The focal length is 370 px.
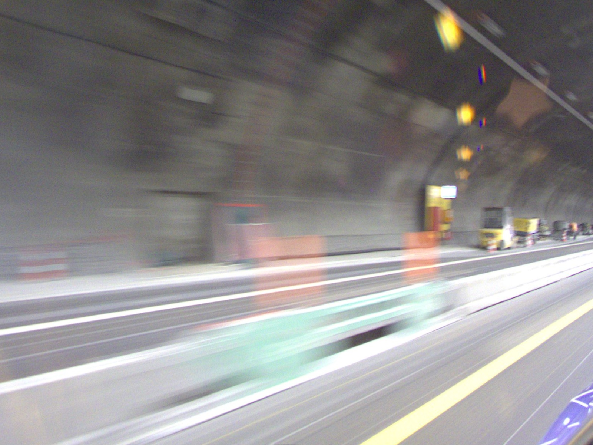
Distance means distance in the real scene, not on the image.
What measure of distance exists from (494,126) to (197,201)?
15992 mm

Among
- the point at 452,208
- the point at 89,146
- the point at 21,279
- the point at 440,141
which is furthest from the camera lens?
the point at 452,208

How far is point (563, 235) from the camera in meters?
29.6

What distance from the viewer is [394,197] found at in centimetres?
1744

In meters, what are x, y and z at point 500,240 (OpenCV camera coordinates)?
(9.98, 0.87, 18.30)

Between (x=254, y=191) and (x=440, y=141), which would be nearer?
(x=254, y=191)

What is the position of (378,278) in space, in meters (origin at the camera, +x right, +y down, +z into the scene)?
(2.01, 1.32, 9.10)

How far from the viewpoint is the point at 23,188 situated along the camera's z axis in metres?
7.95

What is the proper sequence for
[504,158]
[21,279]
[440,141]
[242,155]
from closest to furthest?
[21,279], [242,155], [440,141], [504,158]

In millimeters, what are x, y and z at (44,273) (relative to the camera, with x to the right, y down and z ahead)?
(-5352, 1035, 7689)

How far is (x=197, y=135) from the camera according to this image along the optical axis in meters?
10.3

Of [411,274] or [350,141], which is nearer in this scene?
[411,274]

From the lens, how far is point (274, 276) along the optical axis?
31.2 ft

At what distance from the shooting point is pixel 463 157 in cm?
2000

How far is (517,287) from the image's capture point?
730 centimetres

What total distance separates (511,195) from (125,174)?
26.6 m

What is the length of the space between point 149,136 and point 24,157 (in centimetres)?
275

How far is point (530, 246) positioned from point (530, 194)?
10534 millimetres

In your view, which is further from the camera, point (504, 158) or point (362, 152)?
point (504, 158)

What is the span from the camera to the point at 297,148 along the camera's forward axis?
12652 millimetres

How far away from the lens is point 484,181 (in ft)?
76.1

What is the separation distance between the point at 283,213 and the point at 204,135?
3929mm

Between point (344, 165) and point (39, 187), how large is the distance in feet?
33.3
